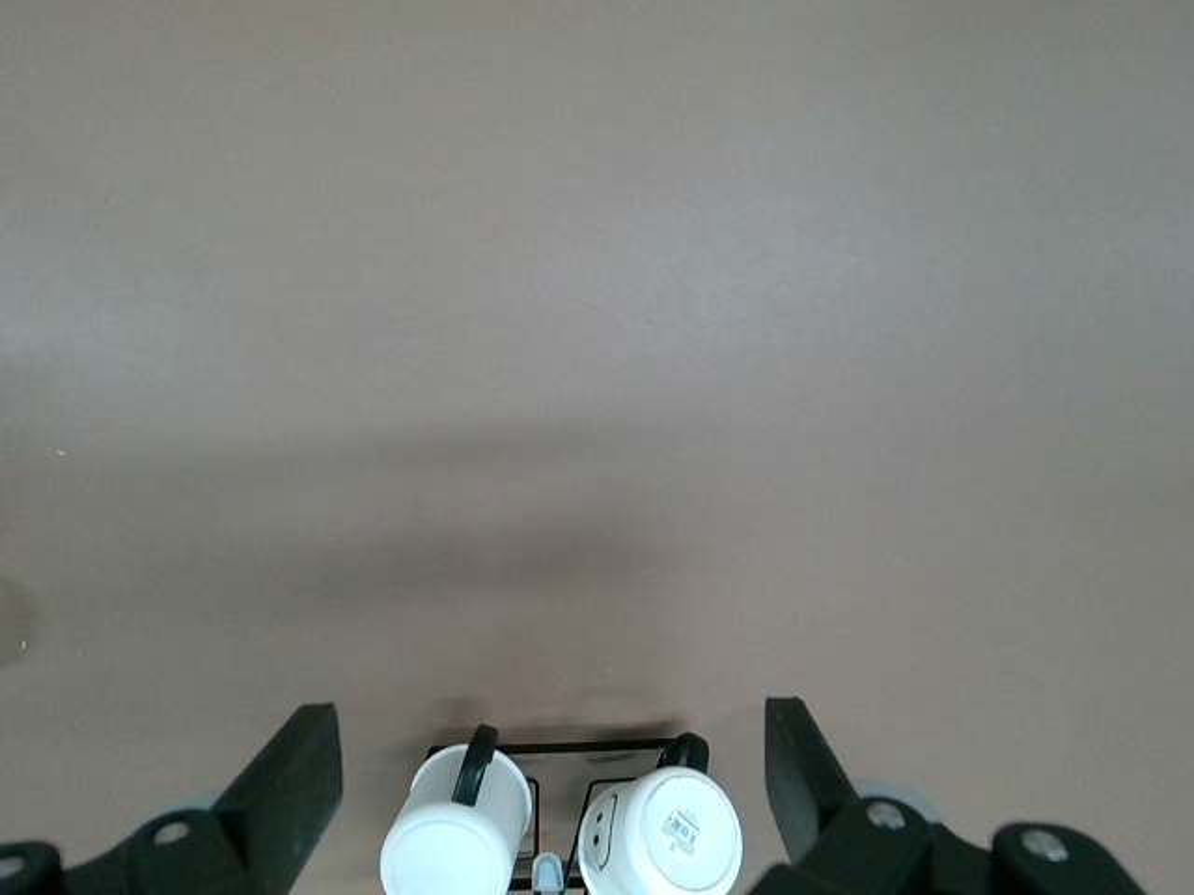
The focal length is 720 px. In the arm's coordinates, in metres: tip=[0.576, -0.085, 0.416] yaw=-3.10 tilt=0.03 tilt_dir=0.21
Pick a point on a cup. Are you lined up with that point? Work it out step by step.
Cup: pixel (461, 821)
Where the gripper would land: (599, 461)
Error right in the image: about -0.089 m
Error up in the image: about -0.215 m
Image right, in the arm's axes = (cos(yaw), sin(yaw)) = (cos(-3.10), sin(-3.10)) = (-0.999, -0.042)
Image up, in the arm's axes = (-sin(yaw), cos(yaw)) = (0.042, -0.999)
Move = error right * image right + error up * image up = -0.089 * (-0.999, -0.042) + (-0.215) * (0.042, -0.999) = (0.080, 0.219) m
Target = tip + move = (0.576, -0.085) + (0.080, 0.219) = (0.656, 0.134) m
Distance to move = sqrt(0.080^2 + 0.219^2) = 0.233 m
Lined up (within 0.02 m)? 0.233 >= 0.02, so no
